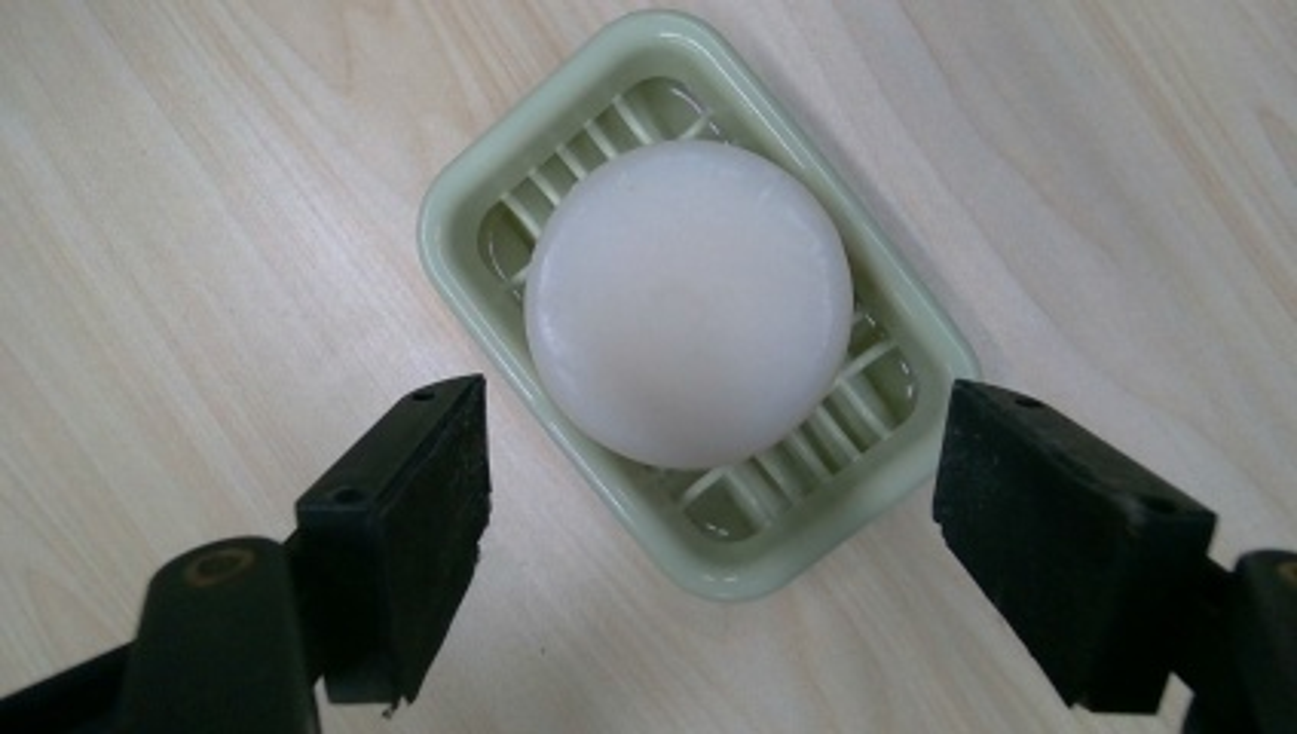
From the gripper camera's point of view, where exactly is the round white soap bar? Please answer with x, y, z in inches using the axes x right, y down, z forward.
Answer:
(0.3, -0.5, 4.9)
